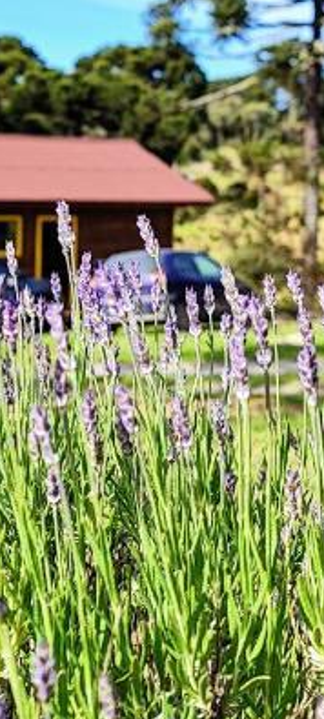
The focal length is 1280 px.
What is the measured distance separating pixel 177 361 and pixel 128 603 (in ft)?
2.01

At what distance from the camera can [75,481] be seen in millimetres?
2855

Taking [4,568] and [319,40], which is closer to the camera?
[4,568]

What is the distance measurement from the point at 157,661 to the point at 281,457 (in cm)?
76

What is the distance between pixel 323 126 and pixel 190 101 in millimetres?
4947

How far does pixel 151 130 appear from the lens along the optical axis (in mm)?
37083

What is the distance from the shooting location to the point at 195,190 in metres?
29.8

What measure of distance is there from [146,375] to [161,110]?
114 feet

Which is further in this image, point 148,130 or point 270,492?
point 148,130

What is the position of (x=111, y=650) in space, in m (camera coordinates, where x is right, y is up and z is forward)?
(-0.09, -0.50, 2.28)

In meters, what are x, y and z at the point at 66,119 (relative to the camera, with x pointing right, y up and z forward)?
(-2.93, 7.39, 38.86)

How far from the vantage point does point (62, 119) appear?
127ft

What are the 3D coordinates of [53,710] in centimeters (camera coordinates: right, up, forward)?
(-18, -56, 213)

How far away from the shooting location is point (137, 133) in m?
37.1

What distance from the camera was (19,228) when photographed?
28.3 meters

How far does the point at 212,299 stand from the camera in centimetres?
328

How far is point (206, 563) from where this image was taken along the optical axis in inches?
96.2

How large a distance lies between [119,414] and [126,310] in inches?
8.6

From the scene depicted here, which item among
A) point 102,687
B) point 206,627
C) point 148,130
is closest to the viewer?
point 102,687

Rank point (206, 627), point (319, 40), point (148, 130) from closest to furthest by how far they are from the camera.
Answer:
1. point (206, 627)
2. point (319, 40)
3. point (148, 130)

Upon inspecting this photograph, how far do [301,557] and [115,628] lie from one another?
77 centimetres

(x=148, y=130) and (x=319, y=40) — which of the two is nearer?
(x=319, y=40)

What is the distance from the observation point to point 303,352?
8.36 ft
